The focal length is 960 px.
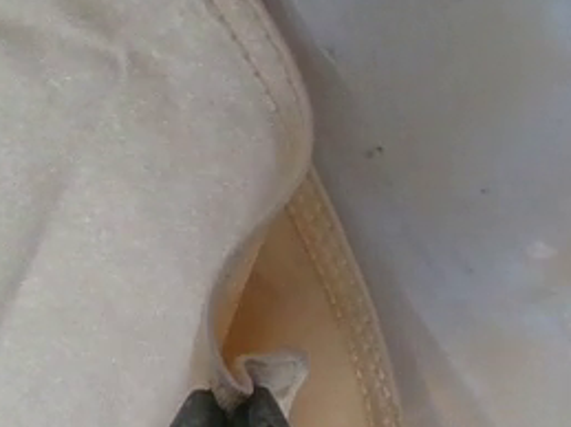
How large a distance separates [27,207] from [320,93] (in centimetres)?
5.6

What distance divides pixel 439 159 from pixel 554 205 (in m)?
0.018

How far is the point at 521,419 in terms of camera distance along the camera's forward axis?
0.163m

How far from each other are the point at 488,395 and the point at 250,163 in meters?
0.057

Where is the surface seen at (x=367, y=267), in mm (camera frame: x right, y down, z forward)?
(13, 9, 155)

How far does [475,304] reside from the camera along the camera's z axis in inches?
6.08

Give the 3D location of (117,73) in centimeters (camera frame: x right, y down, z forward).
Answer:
(-2.6, -2.1, 14.8)

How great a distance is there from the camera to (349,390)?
0.541ft

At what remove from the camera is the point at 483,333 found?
0.514ft

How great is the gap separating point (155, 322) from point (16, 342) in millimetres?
29

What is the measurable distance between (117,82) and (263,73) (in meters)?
0.023

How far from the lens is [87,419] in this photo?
0.181m

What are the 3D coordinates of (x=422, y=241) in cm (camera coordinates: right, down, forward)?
(2.1, 0.5, 15.1)

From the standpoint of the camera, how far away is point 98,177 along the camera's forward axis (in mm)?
157

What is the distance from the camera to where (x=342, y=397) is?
166 millimetres

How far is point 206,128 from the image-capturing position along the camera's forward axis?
0.488 feet

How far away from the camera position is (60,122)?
0.503ft
